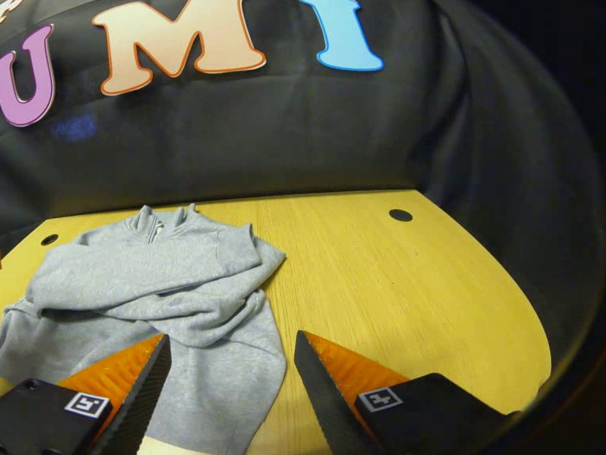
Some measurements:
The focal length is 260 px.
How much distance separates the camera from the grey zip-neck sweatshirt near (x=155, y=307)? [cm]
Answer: 24.2cm
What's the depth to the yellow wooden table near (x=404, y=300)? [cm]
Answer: 33.6cm
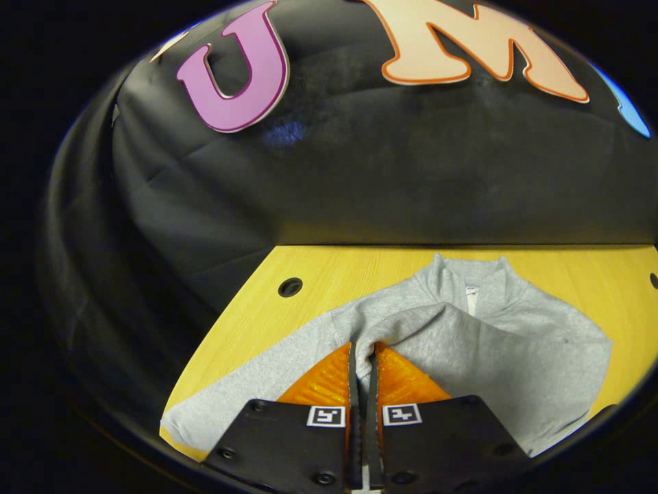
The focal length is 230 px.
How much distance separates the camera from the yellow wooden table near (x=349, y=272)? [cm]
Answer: 43.2cm
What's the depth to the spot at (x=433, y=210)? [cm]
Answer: 33.9cm
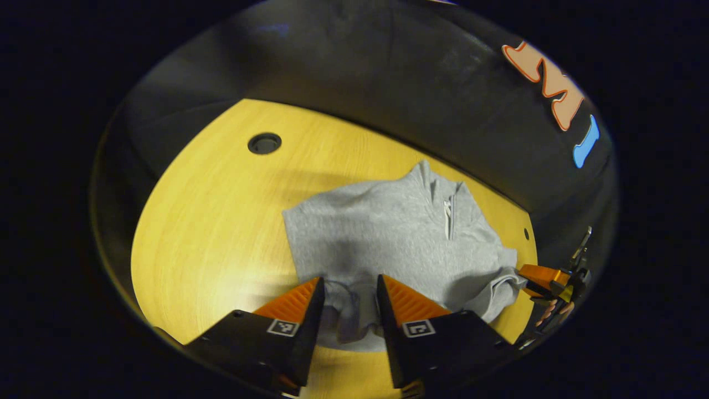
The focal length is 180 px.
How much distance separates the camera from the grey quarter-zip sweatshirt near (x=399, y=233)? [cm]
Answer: 22.5cm
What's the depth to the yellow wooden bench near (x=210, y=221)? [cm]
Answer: 16.0cm
